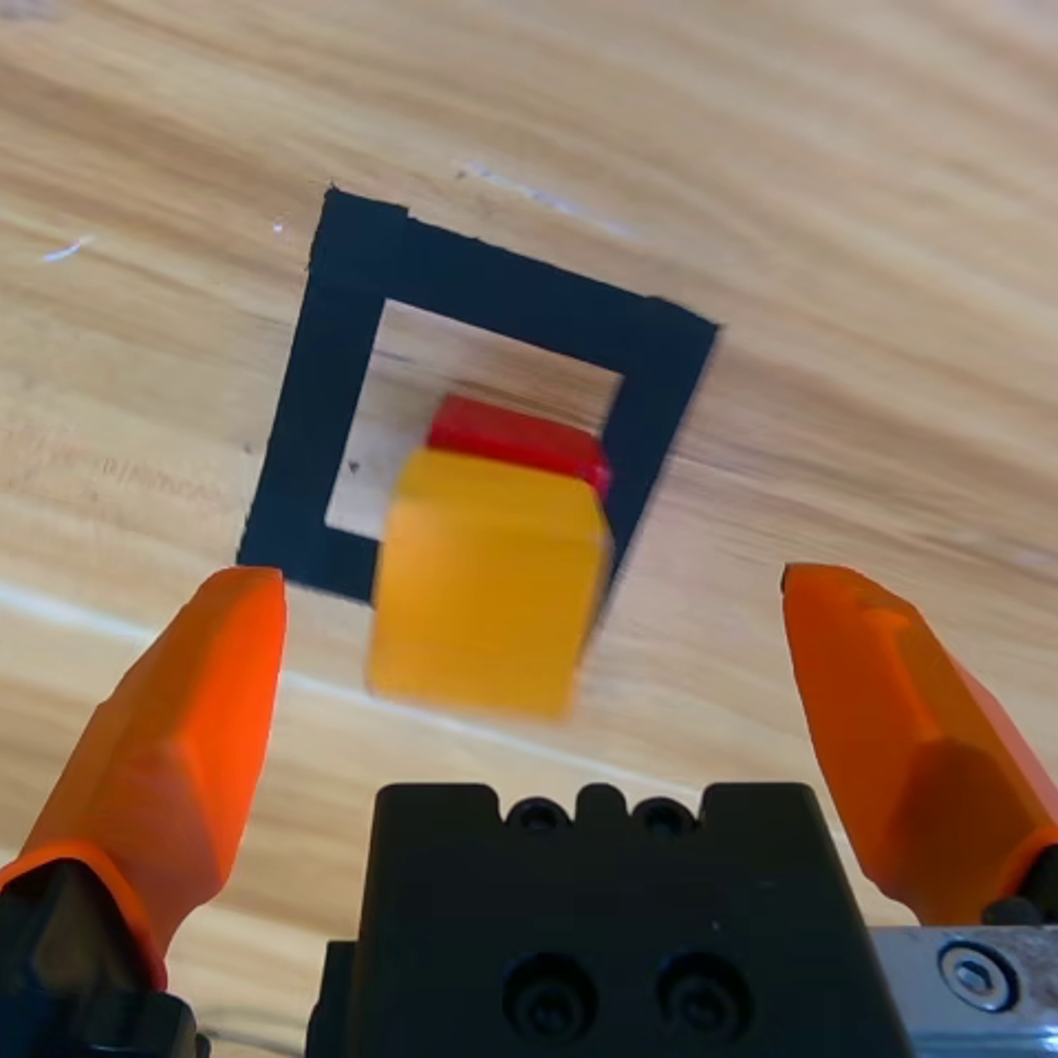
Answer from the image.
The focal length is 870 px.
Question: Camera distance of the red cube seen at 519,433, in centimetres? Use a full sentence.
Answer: In this image, the depth of the red cube seen at 519,433 is roughly 20.5 centimetres.

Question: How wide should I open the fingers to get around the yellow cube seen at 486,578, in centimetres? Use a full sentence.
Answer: A grasp on the yellow cube seen at 486,578 requires a jaw opening of about 3.9 centimetres.

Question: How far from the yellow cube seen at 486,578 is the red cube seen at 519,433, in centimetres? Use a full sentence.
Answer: The vector from the red cube seen at 519,433 to the yellow cube seen at 486,578 has a length of 6.1 centimetres.

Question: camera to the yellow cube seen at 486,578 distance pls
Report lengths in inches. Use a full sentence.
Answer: Relative to the camera, the yellow cube seen at 486,578 sits at a depth of 6.1 inches.

